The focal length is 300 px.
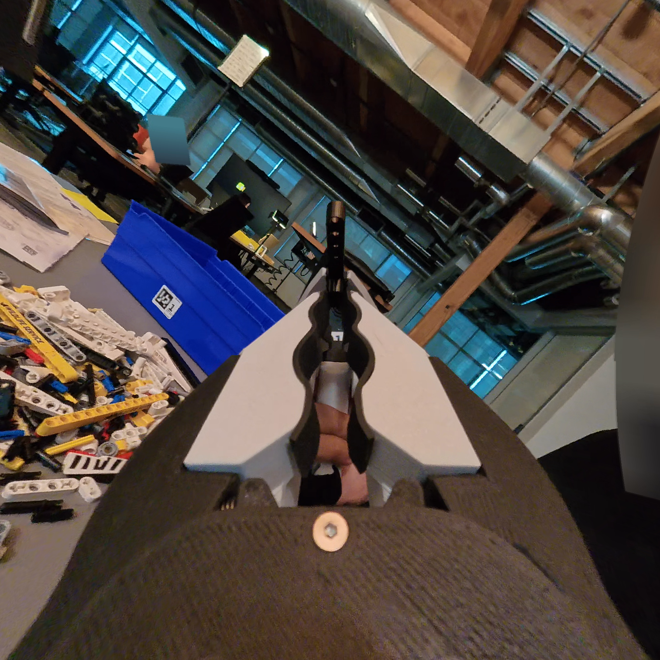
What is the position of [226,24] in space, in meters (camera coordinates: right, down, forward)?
(-1.598, -4.794, 4.699)

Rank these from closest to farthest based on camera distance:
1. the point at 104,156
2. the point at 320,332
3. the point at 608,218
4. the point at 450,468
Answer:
1. the point at 450,468
2. the point at 320,332
3. the point at 608,218
4. the point at 104,156

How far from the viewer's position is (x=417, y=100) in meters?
2.458

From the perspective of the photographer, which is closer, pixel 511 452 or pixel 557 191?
pixel 511 452

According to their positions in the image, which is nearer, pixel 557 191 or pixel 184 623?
pixel 184 623

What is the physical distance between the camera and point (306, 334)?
0.105 meters

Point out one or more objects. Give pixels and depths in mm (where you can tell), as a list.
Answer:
- white sticker [167, 301]: 415 mm
- yellow beam [40, 342]: 224 mm
- blue bin [196, 274]: 400 mm
- tiny white tag [337, 336]
- large printed sheet [18, 235]: 327 mm

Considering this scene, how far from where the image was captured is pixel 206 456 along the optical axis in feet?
0.219

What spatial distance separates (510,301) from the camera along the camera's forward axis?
3775 mm

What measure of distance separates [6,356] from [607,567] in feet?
1.405

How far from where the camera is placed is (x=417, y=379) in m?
0.086

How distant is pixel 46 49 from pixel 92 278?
5.584 meters

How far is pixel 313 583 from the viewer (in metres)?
0.045

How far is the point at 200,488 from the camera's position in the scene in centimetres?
6.1

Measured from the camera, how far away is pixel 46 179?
1.856 feet

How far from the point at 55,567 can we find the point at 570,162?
3.712 meters

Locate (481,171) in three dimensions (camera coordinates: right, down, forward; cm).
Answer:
(138.9, -143.7, 266.5)

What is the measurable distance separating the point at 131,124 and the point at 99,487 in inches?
107.60
